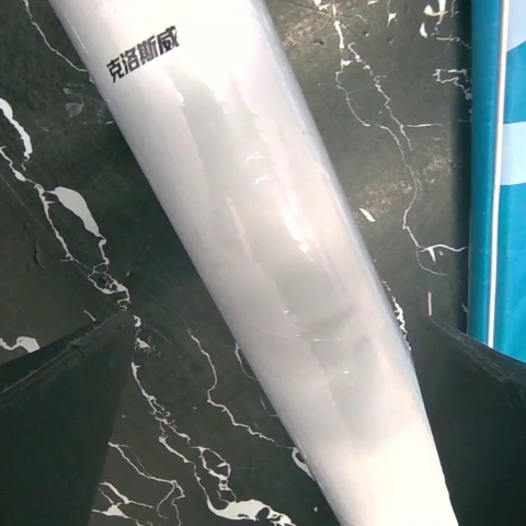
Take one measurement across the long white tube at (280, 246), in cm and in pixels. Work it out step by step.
Physical size ≈ 5.9 cm
Edge pixels: (207, 286), (349, 209)
Size in pixels = √((349 - 207)² + (286 - 209)²) = 162 px
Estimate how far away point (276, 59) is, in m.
0.153
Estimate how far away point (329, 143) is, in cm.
21.9
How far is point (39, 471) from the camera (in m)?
0.092
